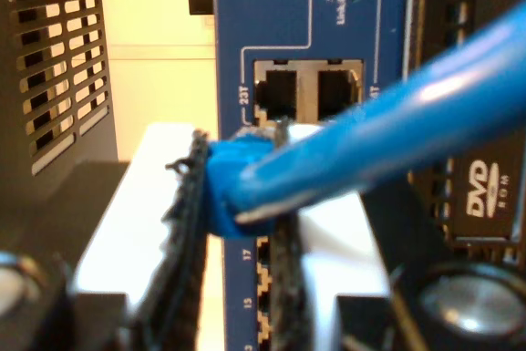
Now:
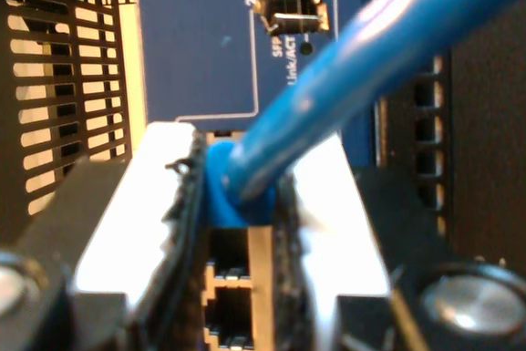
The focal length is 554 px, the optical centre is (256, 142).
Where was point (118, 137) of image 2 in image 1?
[96, 38]
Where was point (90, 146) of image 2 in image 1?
[73, 47]
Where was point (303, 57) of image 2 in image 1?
[351, 2]
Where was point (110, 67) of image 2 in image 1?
out of view
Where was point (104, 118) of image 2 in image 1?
[83, 18]
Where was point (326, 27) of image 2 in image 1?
out of view
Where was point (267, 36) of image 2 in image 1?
out of view
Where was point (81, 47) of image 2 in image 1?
out of view
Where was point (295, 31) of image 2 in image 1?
out of view
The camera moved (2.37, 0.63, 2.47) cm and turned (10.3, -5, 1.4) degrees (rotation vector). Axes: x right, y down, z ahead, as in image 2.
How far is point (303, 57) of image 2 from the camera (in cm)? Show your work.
Same point in image 1: (351, 2)
Lens distortion: small
With the camera's turn undone = (351, 2) rotated by (-10.3, 5, -1.4) degrees = (396, 100)
Disparity in x = 396 − 303 = 93 px
Pixels from centre = 396 − 256 = 140 px
Depth = (focal length × move right − pixels from centre × move ahead) / disparity = (554 × 2.37 − 140 × 2.47) / 93 = (1312.98 − 345.8) / 93 = 967.18 / 93 = 10.4 cm
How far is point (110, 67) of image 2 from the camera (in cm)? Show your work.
Same point in image 1: out of view, so can't triangulate
Depth by eye ≈ 50.1 cm
